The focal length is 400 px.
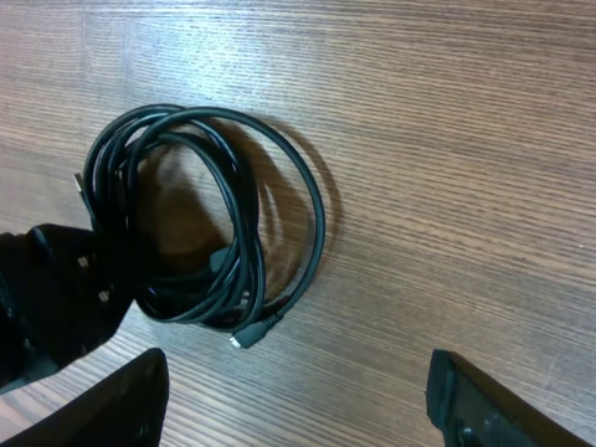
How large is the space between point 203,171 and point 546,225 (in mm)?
196

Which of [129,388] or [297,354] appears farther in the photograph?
[297,354]

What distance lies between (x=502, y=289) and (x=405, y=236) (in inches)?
2.21

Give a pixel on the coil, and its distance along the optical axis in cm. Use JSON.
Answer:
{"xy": [245, 191], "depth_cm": 23.7}

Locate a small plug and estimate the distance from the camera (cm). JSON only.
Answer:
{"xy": [252, 334], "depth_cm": 25.2}

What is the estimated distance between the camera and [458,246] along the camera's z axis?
0.21 m

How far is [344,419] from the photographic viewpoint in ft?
0.84

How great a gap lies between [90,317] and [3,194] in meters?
0.20

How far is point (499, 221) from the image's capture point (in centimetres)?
20.1

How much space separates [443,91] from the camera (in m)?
0.20

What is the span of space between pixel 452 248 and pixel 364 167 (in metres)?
0.06

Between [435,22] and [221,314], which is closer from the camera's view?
[435,22]

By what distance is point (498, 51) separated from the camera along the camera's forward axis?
0.19 m

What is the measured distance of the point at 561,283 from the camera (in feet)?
0.64

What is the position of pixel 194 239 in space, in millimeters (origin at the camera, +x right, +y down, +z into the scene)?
(-69, 10, 270)

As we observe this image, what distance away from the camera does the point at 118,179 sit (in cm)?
26.9

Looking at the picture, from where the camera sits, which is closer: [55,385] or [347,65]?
[347,65]

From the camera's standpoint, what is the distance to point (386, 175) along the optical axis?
21.7cm

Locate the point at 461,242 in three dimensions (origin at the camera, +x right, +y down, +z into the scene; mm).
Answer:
(86, 10, 210)
